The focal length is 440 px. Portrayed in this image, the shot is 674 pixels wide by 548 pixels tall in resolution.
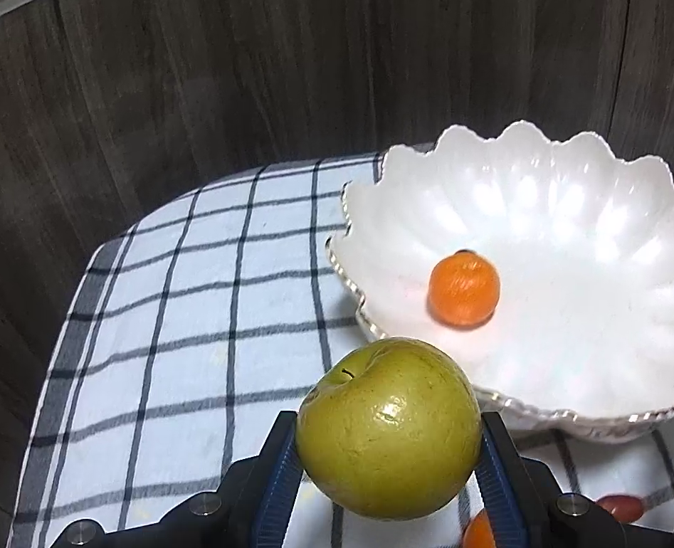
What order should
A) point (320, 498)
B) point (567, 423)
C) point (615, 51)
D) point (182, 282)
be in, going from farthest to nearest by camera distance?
point (615, 51) → point (182, 282) → point (320, 498) → point (567, 423)

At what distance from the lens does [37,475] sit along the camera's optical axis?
212mm

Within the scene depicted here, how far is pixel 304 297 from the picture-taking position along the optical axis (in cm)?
31.0

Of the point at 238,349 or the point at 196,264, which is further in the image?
the point at 196,264

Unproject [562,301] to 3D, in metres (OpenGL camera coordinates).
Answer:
(0.151, -0.017, -0.266)

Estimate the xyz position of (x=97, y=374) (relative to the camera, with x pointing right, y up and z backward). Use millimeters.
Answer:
(-173, -67, -274)

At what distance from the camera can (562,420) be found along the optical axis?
0.151 m

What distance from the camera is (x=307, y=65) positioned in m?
0.575

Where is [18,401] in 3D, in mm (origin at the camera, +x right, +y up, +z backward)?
(-401, -144, -421)

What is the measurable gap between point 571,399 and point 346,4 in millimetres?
607

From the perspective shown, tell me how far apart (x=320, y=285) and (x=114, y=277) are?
0.624 ft

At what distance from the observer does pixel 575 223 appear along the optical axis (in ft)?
1.047

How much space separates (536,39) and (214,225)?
438mm

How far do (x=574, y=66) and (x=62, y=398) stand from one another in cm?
61.4

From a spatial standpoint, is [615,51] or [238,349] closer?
[238,349]

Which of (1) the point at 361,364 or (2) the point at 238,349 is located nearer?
(1) the point at 361,364

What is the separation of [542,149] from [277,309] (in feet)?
0.837

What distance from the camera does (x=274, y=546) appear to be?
2.93 inches

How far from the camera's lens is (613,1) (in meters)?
0.349

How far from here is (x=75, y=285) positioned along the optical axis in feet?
1.464

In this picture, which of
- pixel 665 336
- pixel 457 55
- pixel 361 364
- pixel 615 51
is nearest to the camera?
pixel 361 364

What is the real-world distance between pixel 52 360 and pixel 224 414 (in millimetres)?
160

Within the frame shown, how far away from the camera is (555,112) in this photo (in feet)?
1.606
